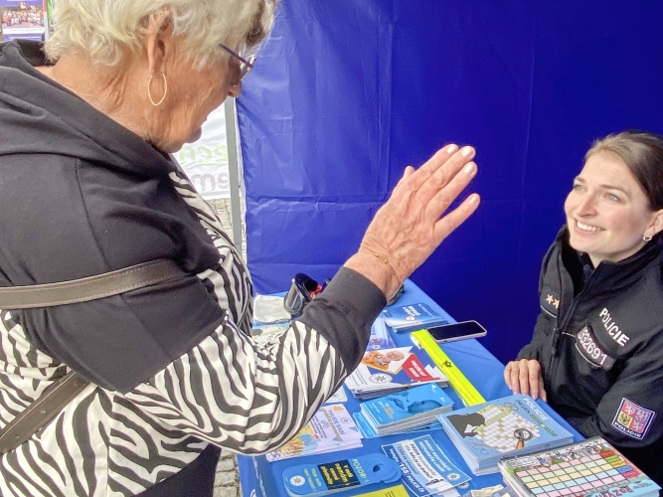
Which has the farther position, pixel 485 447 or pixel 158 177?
pixel 485 447

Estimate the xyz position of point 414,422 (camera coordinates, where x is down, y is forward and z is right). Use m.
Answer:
(0.44, 1.36, 0.21)

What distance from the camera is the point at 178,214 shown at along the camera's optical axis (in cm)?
77

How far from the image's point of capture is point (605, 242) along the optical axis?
1.70 meters

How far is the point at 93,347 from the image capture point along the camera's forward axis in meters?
0.64

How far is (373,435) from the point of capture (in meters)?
1.33

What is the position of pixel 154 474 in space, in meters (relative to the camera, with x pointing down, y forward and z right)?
(0.35, 0.82, -0.27)

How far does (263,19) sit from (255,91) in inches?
69.0

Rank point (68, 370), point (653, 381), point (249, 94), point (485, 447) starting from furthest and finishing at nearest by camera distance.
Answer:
1. point (249, 94)
2. point (653, 381)
3. point (485, 447)
4. point (68, 370)

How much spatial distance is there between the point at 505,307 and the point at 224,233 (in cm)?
238

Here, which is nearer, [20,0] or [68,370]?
[68,370]

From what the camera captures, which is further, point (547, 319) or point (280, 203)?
point (280, 203)

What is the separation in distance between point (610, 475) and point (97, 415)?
1.01m

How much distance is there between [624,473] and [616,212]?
85cm

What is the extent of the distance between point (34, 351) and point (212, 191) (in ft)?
7.75

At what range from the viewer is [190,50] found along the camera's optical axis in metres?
0.73

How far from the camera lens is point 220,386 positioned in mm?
686

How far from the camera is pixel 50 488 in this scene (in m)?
0.79

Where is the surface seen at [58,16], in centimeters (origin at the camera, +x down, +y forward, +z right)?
(-32, 74, -38)

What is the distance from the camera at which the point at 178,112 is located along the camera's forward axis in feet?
2.59

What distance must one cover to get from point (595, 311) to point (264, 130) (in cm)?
163

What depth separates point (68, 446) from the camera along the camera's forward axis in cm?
76

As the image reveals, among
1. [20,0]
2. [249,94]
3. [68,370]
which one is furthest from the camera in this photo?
[20,0]
